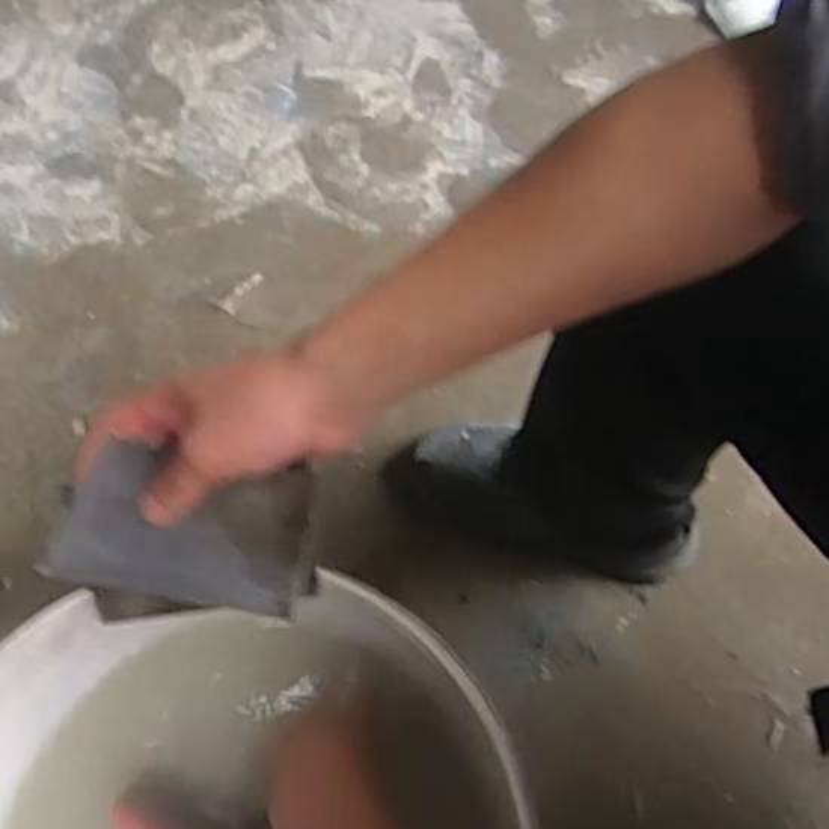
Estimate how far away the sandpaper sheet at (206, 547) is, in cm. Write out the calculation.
Endpoints: (52, 533), (312, 570)
Actual size ≈ 13.5 cm
Size in the image = √((312 − 52)² + (570 − 533)²) = 263 px
Focal length ≈ 880 px
Depth = focal length × actual size ÷ size in the image = 880 × 13.5 ÷ 263 = 45.2 cm
